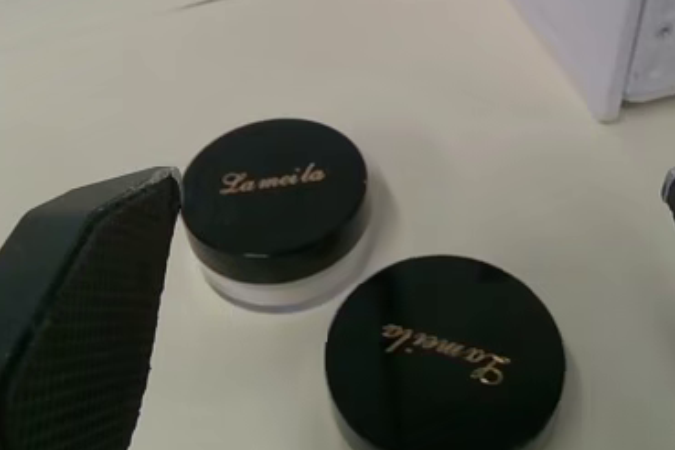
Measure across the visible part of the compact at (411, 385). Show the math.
Actual span ≈ 5.0 cm
Opposite edges: (328, 385), (562, 385)
Span in the image = 562 − 328 = 234 px
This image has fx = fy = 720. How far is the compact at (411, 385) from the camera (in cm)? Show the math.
Depth = focal length × actual span / span in the image = 720 × 5.0 / 234 = 15.4 cm
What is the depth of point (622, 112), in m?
0.25
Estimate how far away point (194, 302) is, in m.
0.20
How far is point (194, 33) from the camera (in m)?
0.30
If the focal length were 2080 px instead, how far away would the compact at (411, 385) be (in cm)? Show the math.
Depth = focal length × actual span / span in the image = 2080 × 5.0 / 234 = 44.4 cm
